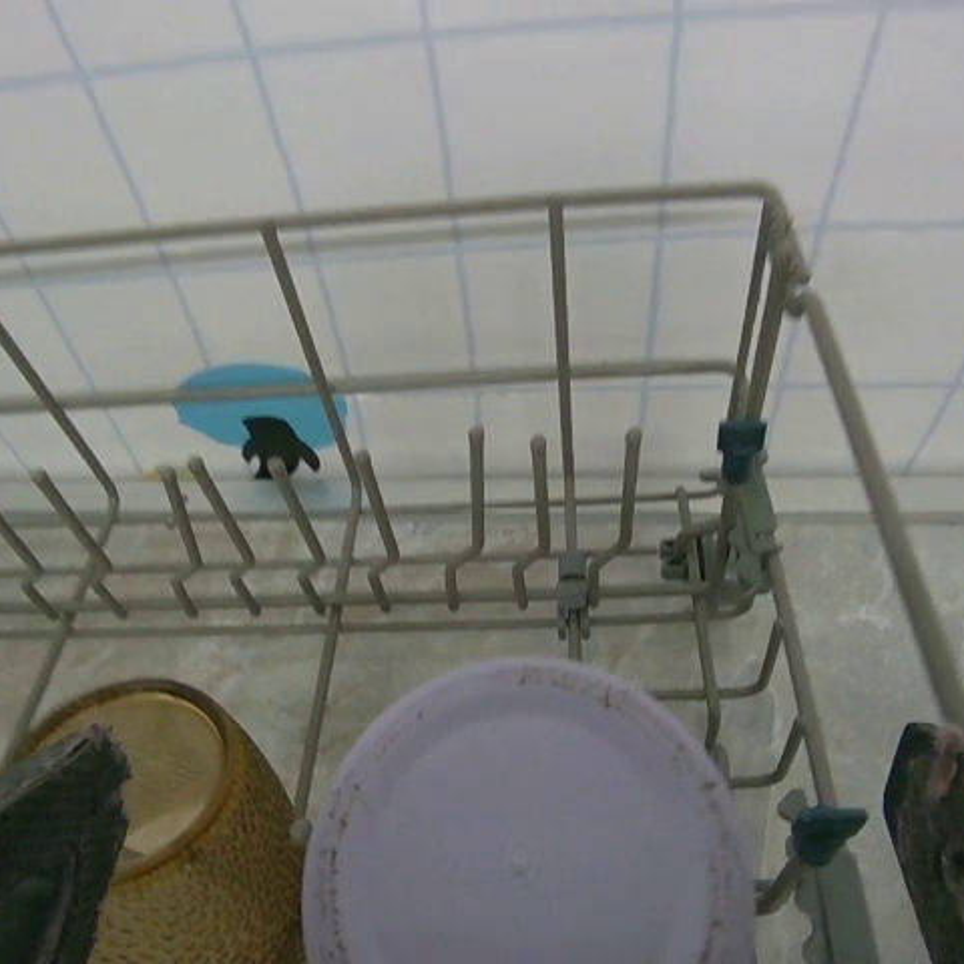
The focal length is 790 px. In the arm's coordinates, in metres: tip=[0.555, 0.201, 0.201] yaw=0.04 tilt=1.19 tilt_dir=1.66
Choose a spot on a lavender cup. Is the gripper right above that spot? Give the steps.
Lavender cup: at (531, 824)
Spot straight below the gripper: (516, 813)
Error right in the image ≈ 0.002 m
Error up in the image ≈ -0.001 m
Image right, in the arm's axes = (cos(yaw), sin(yaw)) = (cos(0.04), sin(0.04)) = (0.999, 0.040)
Image up, in the arm's axes = (-sin(yaw), cos(yaw)) = (-0.040, 0.999)
Move = error right × image right + error up × image up = 0.002 × (0.999, 0.040) + (-0.001) × (-0.040, 0.999) = (0.002, -0.001) m
Goal = tip + move = (0.555, 0.201) + (0.002, -0.001) = (0.557, 0.200) m
Distance to move = √(0.002² + (-0.001)²) = 0.002 m
Lined up (within 0.02 m)? 0.002 < 0.02, so yes
